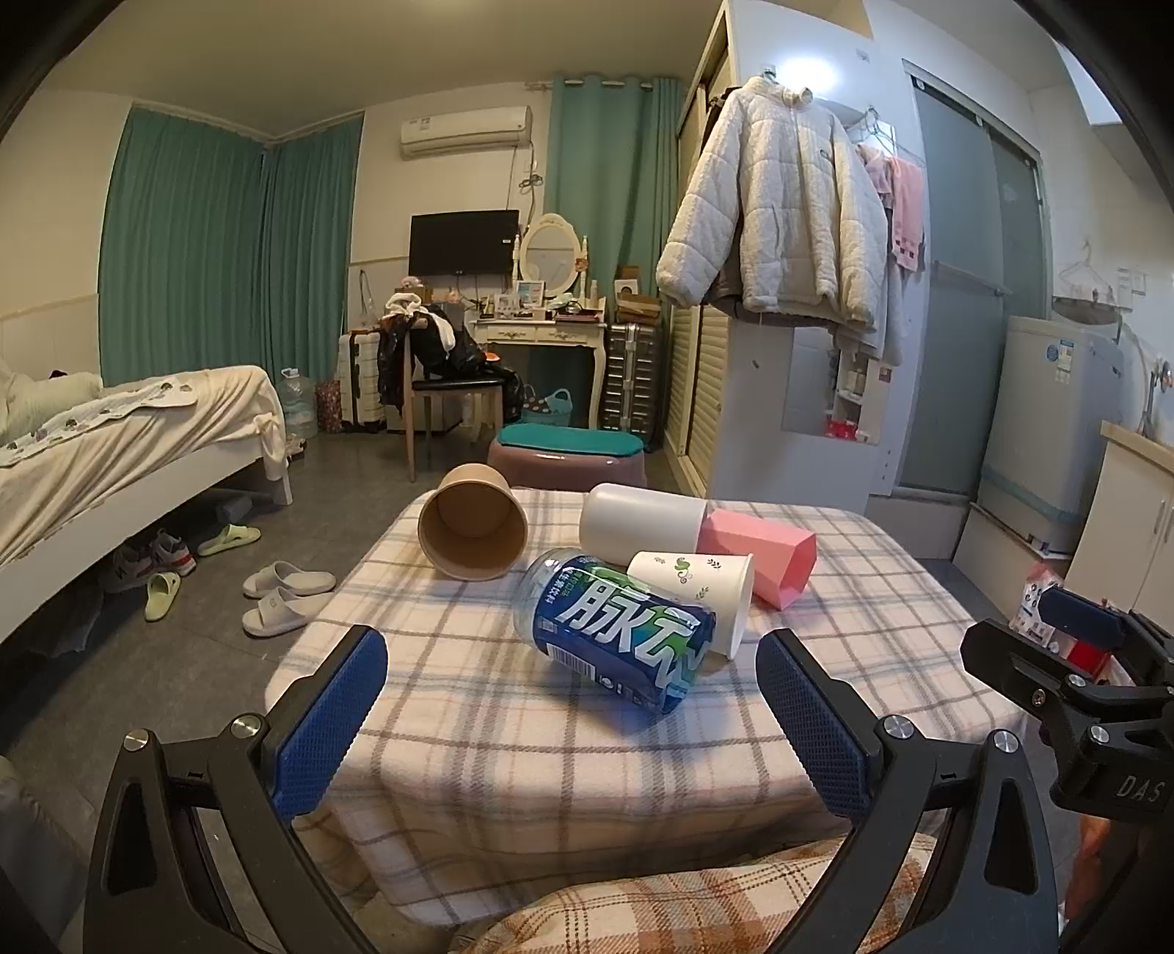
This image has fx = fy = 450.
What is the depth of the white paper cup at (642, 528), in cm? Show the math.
Actual size ~ 9.7 cm
Opposite edges: (581, 518), (697, 538)
Size in the image = sqrt((697 - 581)**2 + (538 - 518)**2) = 118 px
Depth = focal length * actual size / size in the image = 450 * 9.7 / 118 = 37.0 cm
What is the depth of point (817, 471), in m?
1.359
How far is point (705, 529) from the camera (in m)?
0.393
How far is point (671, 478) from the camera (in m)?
2.200
